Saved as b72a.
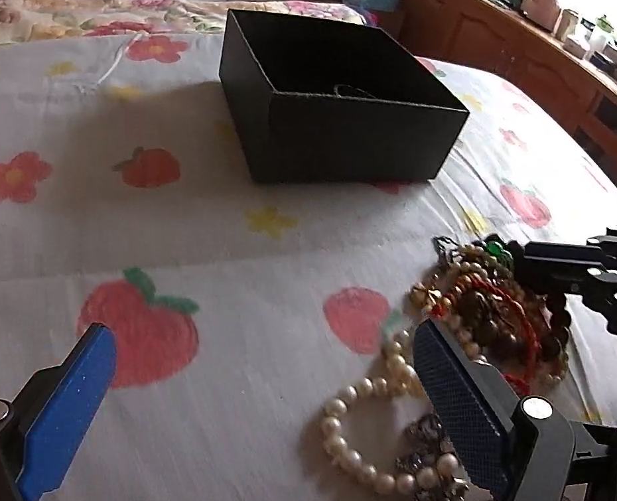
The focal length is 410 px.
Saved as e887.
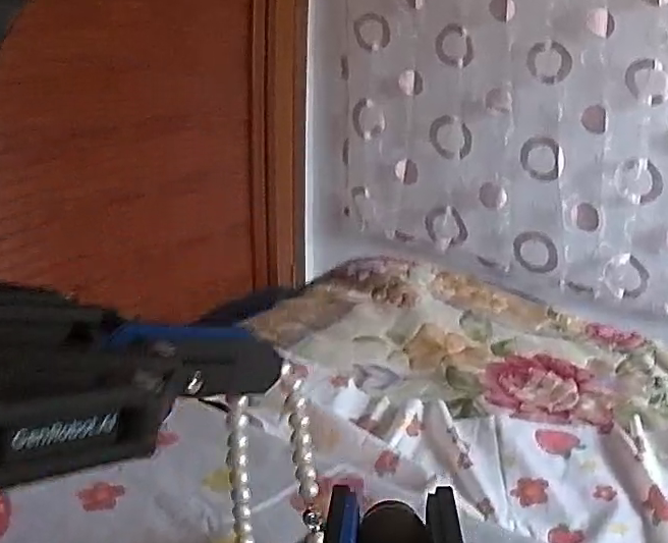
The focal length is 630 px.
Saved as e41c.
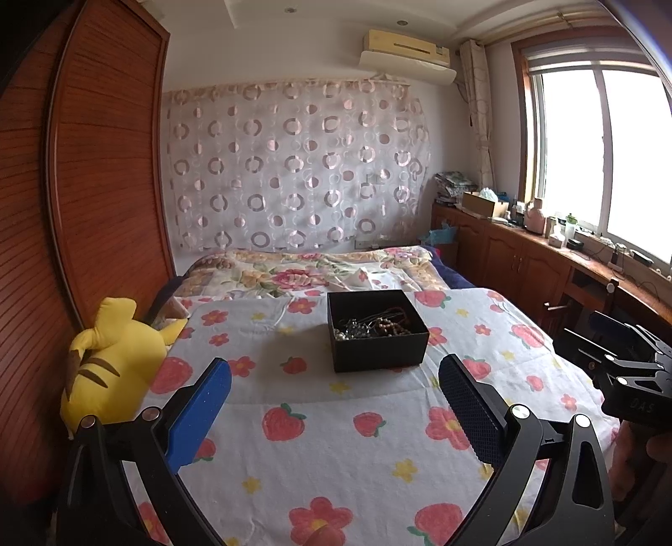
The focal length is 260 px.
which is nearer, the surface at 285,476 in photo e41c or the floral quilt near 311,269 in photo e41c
surface at 285,476 in photo e41c
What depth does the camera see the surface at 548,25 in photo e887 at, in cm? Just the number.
180.7
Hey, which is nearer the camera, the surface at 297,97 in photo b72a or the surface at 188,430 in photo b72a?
surface at 188,430 in photo b72a
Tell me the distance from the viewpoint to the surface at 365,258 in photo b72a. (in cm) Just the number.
20.3
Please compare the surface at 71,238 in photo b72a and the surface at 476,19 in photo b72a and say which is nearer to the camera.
surface at 71,238 in photo b72a
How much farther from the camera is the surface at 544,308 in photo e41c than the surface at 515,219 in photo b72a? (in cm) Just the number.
56.7
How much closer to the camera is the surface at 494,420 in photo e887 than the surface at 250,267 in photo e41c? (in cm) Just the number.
34.4
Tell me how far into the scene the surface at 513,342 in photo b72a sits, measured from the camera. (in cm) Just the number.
17.6
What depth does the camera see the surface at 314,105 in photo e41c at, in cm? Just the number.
170.9
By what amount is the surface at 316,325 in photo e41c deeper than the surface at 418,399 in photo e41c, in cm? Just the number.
14.8
